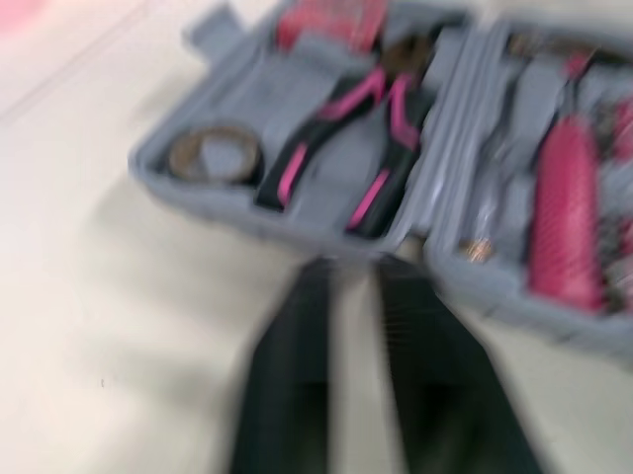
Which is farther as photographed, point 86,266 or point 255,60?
point 255,60

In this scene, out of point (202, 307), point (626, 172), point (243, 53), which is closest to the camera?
point (202, 307)

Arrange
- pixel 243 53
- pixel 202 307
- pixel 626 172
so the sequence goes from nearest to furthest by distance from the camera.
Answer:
pixel 202 307 < pixel 626 172 < pixel 243 53

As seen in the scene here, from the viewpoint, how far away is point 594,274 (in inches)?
5.26

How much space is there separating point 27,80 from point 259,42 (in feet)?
0.462

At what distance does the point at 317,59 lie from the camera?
21.9 cm

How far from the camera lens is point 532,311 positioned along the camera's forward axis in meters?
0.126

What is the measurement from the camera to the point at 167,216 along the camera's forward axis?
16.3cm

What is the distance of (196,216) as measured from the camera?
0.163 m

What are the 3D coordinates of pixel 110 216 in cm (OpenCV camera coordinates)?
(-8.7, -0.7, 16.4)

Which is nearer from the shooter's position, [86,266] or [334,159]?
[86,266]

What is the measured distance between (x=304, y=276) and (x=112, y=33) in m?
0.267

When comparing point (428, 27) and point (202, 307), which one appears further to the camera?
point (428, 27)

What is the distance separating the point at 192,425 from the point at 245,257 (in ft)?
0.201

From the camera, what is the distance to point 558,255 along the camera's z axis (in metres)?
0.137

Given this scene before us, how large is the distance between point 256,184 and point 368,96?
0.076 metres

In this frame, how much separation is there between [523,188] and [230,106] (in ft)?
0.477

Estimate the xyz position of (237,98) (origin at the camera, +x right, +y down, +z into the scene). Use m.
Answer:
(-0.041, -0.071, 0.205)

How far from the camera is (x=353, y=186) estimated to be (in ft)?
0.546

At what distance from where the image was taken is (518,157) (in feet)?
0.580

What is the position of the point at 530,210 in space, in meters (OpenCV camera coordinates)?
(0.088, -0.009, 0.158)

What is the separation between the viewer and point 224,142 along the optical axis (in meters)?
0.182

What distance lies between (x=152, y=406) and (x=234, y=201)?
0.256 feet
